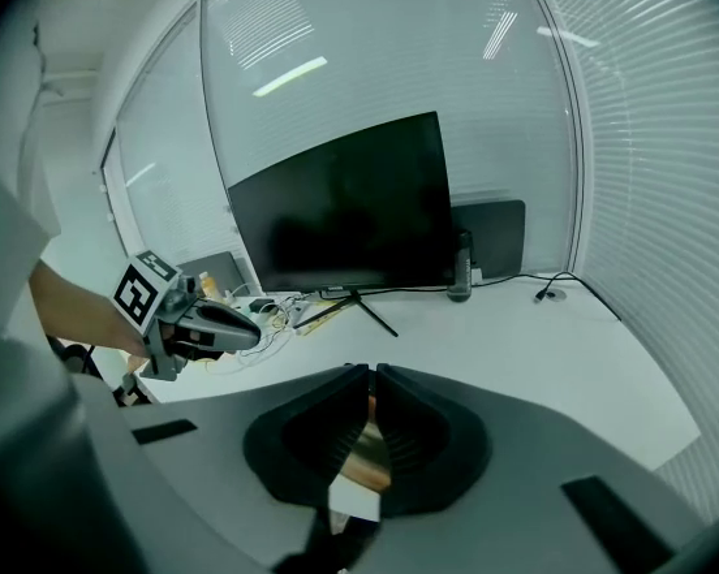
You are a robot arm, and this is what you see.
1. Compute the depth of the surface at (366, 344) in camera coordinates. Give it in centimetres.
47.3
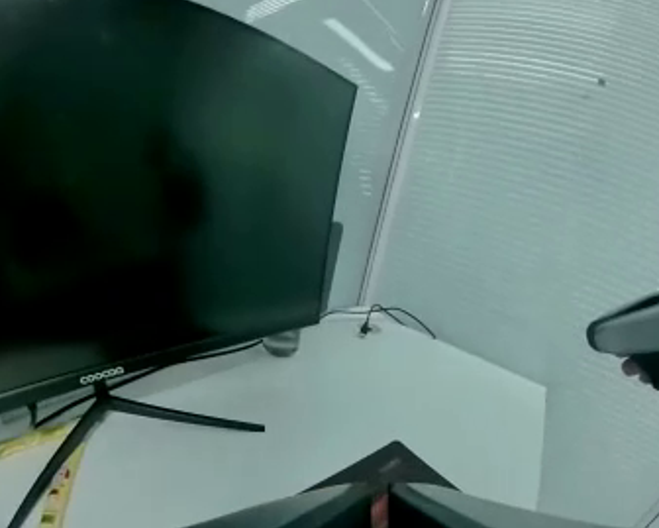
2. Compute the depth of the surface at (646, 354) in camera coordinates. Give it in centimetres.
15.3
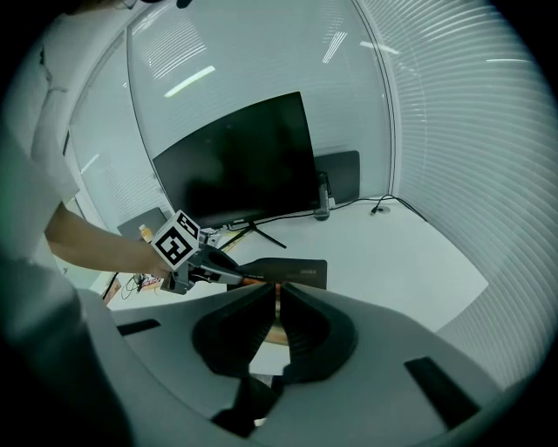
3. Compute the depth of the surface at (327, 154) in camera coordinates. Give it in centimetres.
47.4
